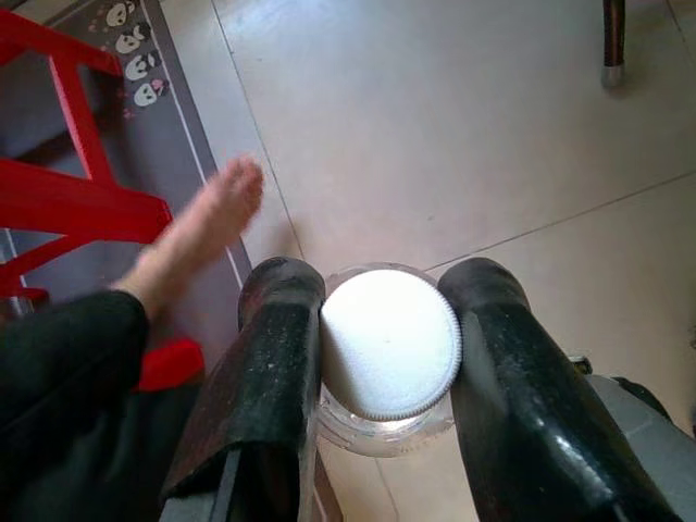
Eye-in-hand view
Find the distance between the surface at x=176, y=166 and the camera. It's 73.1 cm away.
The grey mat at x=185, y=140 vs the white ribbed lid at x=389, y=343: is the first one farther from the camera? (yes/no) yes
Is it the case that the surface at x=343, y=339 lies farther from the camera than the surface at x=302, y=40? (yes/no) no
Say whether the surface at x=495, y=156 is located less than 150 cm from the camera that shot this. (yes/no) yes
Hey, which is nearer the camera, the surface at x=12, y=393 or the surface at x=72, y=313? the surface at x=12, y=393
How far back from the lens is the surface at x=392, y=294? Around 8.4 cm.
